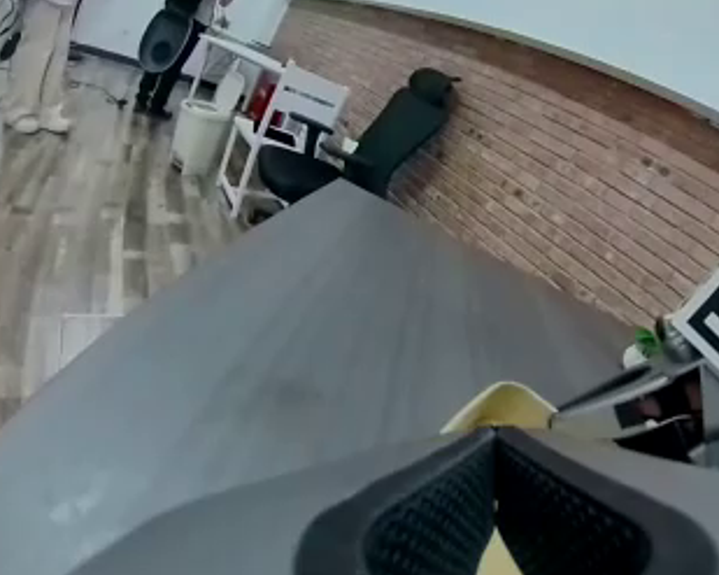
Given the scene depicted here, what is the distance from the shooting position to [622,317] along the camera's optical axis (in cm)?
95.1

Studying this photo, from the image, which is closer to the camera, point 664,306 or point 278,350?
point 278,350

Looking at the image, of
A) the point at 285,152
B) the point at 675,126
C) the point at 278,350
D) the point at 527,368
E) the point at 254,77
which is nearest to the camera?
the point at 278,350

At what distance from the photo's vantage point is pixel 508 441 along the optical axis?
0.309 ft

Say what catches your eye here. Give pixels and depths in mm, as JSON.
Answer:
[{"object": "yellow container", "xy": [501, 406], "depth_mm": 262}]

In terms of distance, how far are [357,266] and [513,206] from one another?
110.9 centimetres

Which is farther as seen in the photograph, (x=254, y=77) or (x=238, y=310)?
(x=254, y=77)

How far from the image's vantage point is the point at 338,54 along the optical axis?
2.516 metres

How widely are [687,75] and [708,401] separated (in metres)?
1.156

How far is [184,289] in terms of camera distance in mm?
290

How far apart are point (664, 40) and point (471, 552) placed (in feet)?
4.542

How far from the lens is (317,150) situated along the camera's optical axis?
181.0 centimetres

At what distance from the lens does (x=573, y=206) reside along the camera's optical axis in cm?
109.0

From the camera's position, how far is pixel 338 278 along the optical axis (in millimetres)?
397

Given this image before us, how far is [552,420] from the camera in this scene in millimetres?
231

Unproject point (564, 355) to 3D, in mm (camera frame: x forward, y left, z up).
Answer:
(440, -285, -105)

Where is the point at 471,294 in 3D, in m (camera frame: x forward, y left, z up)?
(0.496, -0.160, -0.012)

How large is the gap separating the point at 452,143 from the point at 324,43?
2000 mm
